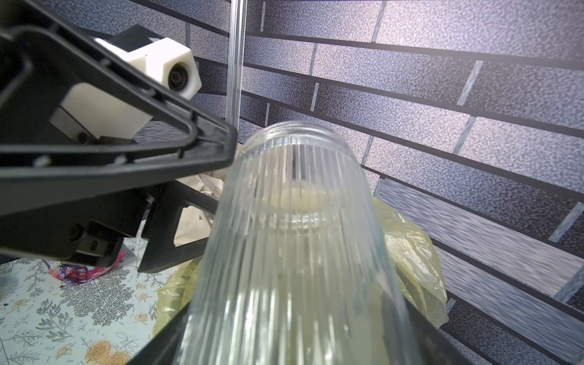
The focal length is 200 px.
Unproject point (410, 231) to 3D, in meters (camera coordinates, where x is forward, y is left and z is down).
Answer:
(0.243, -0.138, 0.052)

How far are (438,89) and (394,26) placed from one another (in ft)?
0.517

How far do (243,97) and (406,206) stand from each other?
0.617 metres

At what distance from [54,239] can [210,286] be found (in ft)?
0.234

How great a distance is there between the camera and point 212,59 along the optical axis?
646mm

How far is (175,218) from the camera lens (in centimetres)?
15.2

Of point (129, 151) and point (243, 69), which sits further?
point (243, 69)

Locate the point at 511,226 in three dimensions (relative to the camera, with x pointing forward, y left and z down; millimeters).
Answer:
(389, -414, 75)

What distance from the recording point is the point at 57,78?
0.226 feet

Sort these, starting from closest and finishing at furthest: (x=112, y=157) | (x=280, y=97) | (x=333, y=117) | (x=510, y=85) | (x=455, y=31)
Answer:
1. (x=112, y=157)
2. (x=510, y=85)
3. (x=455, y=31)
4. (x=333, y=117)
5. (x=280, y=97)

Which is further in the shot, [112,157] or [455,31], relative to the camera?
[455,31]

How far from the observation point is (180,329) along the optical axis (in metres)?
0.072

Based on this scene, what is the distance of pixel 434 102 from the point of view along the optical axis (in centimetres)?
42.2

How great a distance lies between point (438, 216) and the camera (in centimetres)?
45.9

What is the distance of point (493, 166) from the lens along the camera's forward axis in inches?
15.29

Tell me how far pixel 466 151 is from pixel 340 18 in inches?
15.69

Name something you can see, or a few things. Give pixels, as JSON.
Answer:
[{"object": "wide ribbed clear jar", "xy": [294, 221]}]

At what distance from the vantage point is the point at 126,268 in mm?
478
